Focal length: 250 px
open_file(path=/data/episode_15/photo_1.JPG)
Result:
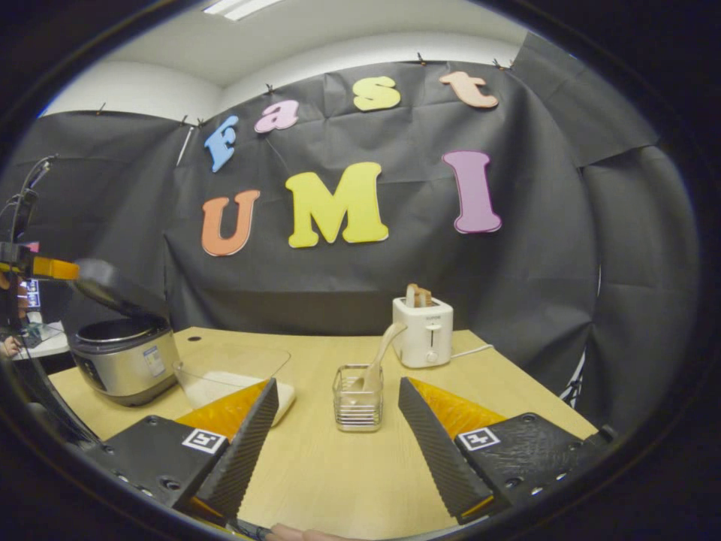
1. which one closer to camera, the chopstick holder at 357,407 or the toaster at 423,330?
The chopstick holder.
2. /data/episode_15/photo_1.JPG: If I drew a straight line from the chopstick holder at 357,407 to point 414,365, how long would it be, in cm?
28.4cm.
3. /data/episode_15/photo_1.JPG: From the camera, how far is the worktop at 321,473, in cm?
19.0cm.
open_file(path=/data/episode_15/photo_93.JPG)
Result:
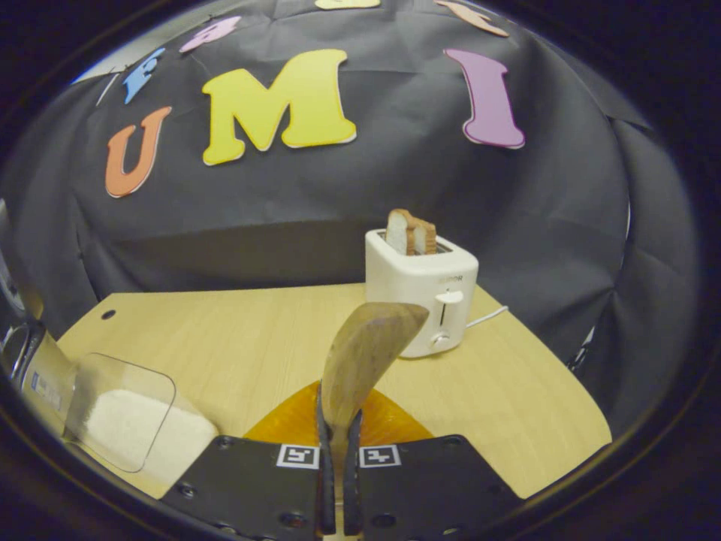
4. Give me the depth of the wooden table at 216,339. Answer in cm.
37.6cm.
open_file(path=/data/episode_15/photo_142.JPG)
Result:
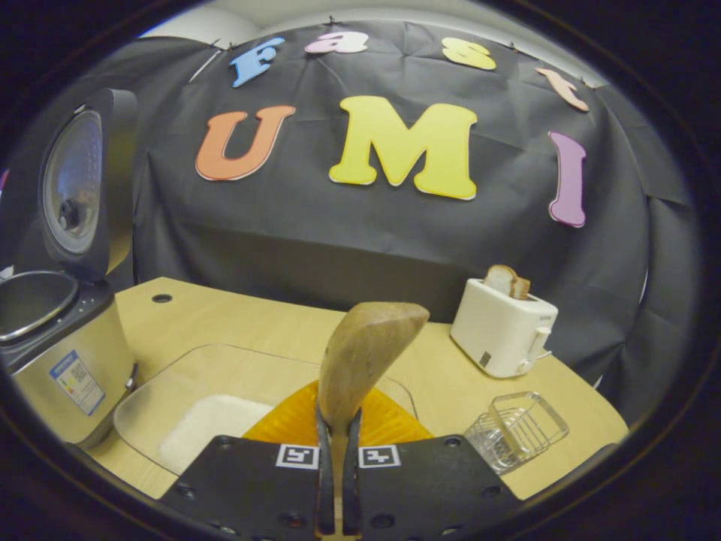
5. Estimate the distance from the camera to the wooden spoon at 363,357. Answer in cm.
8.8cm.
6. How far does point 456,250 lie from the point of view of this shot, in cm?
56.1cm.
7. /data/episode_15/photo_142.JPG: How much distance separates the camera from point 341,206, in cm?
58.5cm.
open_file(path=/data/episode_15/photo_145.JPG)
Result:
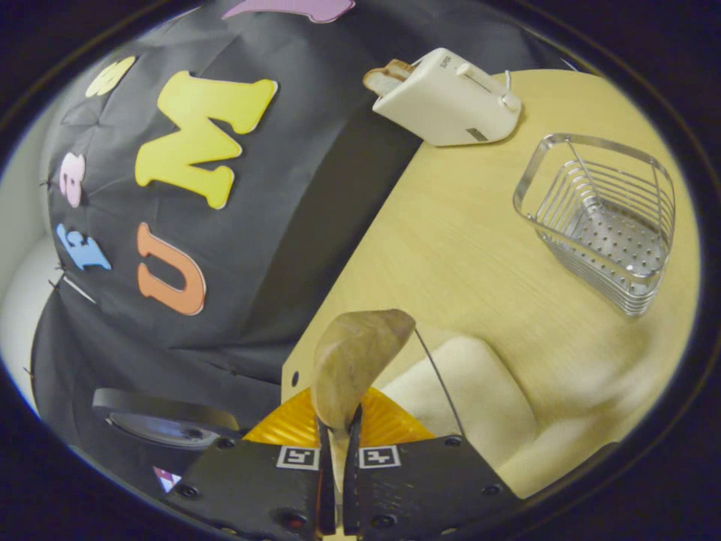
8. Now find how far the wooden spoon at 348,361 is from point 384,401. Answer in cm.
4.6cm.
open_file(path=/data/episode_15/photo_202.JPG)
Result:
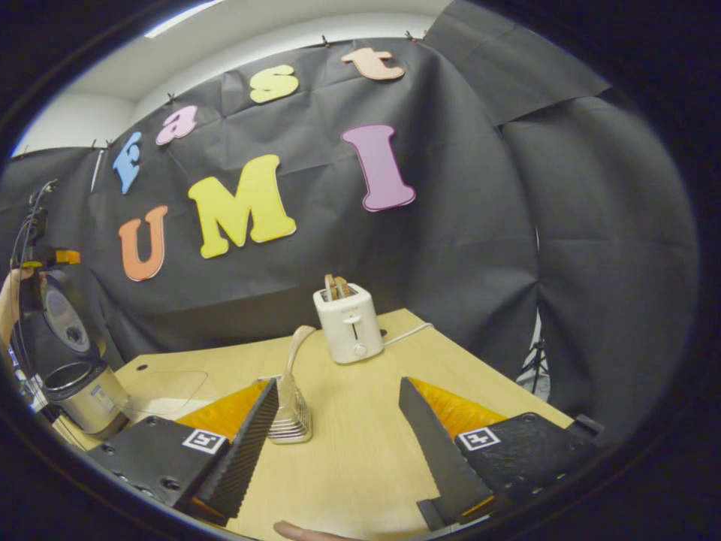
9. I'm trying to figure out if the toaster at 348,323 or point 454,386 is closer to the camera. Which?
Point 454,386.
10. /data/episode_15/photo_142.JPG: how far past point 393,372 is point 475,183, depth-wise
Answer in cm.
16.3cm.
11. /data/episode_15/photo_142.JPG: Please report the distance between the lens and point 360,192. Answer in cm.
57.7cm.
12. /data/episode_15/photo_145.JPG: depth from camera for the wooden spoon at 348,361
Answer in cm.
8.9cm.
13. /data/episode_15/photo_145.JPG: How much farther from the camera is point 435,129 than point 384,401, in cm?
23.7cm.
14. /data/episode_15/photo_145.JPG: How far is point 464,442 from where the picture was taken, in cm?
6.4cm.
